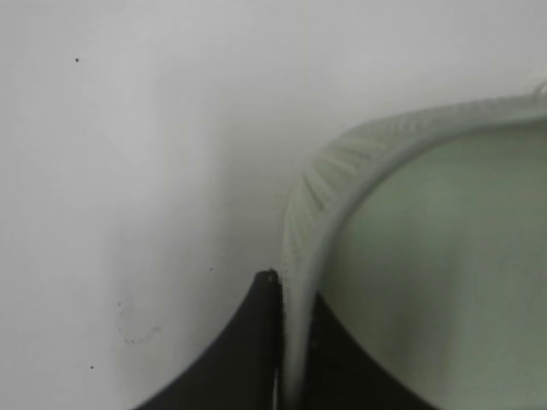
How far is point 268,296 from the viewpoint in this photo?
0.330 feet

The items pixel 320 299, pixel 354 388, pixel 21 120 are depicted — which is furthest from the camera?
pixel 21 120

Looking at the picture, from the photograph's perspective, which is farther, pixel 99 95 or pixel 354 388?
pixel 99 95

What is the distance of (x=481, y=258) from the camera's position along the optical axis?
171mm

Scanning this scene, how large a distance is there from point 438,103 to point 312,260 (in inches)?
3.42

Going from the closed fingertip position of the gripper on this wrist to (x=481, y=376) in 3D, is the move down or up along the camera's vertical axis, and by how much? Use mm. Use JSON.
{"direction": "down", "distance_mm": 48}

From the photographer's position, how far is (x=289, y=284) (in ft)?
0.355

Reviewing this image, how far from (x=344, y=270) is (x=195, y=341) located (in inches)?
3.14

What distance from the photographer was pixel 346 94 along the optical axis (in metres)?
0.176

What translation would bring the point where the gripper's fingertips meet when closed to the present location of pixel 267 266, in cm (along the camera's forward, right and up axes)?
(7.0, -0.5, -0.2)

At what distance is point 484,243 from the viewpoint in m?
0.170

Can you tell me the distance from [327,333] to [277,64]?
11.5 centimetres

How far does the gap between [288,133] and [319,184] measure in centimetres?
2.5

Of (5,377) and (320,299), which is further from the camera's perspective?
(5,377)

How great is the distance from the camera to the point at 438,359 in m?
0.178

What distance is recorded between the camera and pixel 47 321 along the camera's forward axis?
181mm

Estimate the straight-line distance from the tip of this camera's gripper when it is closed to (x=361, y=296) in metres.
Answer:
0.059

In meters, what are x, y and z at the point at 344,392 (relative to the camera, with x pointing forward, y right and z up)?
(0.065, 0.011, -0.031)

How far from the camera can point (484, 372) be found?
183 millimetres

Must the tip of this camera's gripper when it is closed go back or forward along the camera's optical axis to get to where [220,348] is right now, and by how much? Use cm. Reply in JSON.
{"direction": "back", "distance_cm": 4.1}

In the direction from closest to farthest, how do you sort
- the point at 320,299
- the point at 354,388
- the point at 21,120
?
1. the point at 354,388
2. the point at 320,299
3. the point at 21,120

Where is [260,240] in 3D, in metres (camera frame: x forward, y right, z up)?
(0.186, -0.006, -0.022)

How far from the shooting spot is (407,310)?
6.77 inches

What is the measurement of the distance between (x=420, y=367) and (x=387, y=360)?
0.050ft

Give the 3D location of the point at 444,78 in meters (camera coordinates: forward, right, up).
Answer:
(0.180, 0.073, 0.048)

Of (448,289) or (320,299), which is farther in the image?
(448,289)

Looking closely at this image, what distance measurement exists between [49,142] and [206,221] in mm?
67
